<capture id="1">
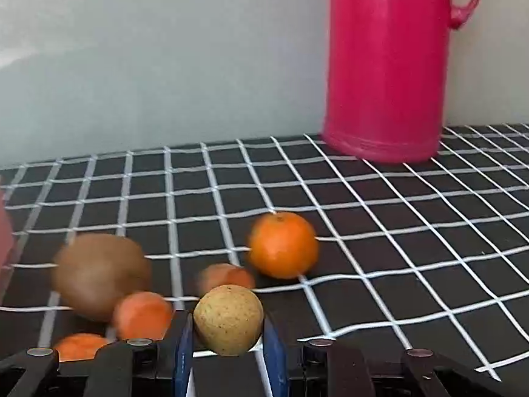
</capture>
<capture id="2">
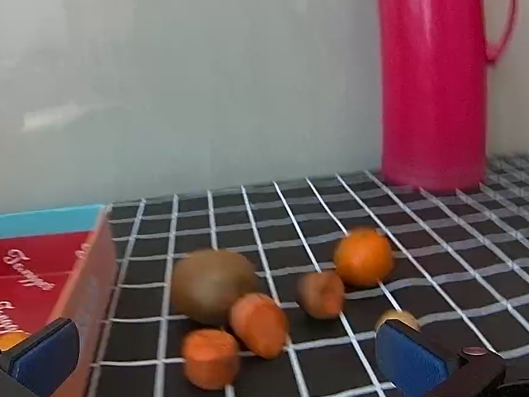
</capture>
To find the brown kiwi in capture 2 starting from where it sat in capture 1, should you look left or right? right
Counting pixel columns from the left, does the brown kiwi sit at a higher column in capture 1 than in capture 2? no
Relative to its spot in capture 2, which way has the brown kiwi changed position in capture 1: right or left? left
